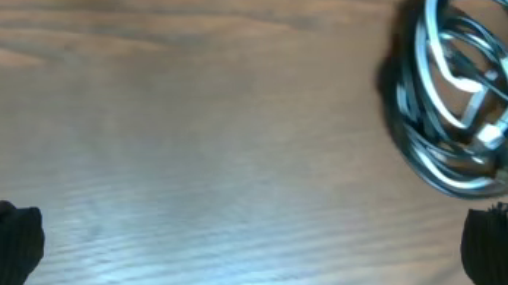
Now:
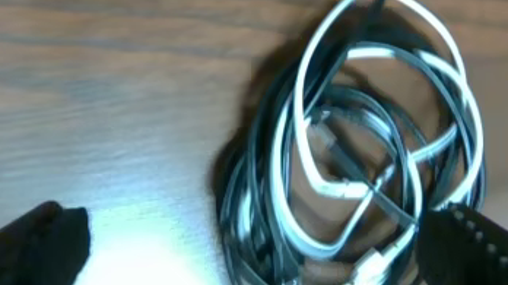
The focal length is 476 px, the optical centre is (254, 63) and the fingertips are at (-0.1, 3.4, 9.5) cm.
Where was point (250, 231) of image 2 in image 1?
[411, 109]
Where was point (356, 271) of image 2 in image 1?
[478, 137]
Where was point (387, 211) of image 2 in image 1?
[496, 98]
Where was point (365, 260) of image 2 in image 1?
[484, 129]
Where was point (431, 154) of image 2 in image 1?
out of view
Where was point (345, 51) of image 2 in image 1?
out of view
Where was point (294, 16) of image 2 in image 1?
out of view
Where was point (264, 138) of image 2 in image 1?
[411, 51]
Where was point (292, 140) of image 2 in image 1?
[429, 52]
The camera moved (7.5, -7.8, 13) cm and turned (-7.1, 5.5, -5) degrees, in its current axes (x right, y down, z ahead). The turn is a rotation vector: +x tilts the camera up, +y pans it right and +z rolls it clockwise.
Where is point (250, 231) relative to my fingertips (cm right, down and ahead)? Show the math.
In image 1: (411, 109)
Lens distortion: small
Without the rotation = (411, 109) rotated by (7.1, -5.5, 5) degrees = (359, 61)
Parallax in y = 61 - 231 = -170 px
Pixels from centre = 61 - 63 = -2 px
Depth = (focal length · move down - pixels from centre · move ahead) / parallax = (476 · (-7.8) - (-2) · 13) / (-170) = (-3712.8 - (-26)) / (-170) = -3686.8 / (-170) = 21.7 cm
Right of the camera = (x - centre x) · depth / focal length = (250 - 254) · 21.7 / 476 = -0.2 cm
Down from the camera = (y - centre y) · depth / focal length = (231 - 63) · 21.7 / 476 = 7.7 cm
From the fingertips = (right, down, depth) - fingertips = (-0.2, 7.7, 21.7) - (-0.1, 3.4, 9.5) = (-0.1, 4.3, 12.2) cm
Between the fingers? no
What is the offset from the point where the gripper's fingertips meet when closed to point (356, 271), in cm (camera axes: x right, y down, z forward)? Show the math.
In image 1: (478, 137)
Lens distortion: small
Without the rotation = (478, 137) rotated by (7.1, -5.5, 5) degrees = (418, 92)
Parallax in y = 92 - 271 = -179 px
Pixels from centre = 92 - 63 = 29 px
Depth = (focal length · move down - pixels from centre · move ahead) / parallax = (476 · (-7.8) - 29 · 13) / (-179) = (-3712.8 - 377) / (-179) = -4089.8 / (-179) = 22.8 cm
Right of the camera = (x - centre x) · depth / focal length = (356 - 254) · 22.8 / 476 = 4.9 cm
Down from the camera = (y - centre y) · depth / focal length = (271 - 63) · 22.8 / 476 = 10.0 cm
From the fingertips = (right, down, depth) - fingertips = (4.9, 10.0, 22.8) - (-0.1, 3.4, 9.5) = (5.0, 6.6, 13.3) cm
Between the fingers? no
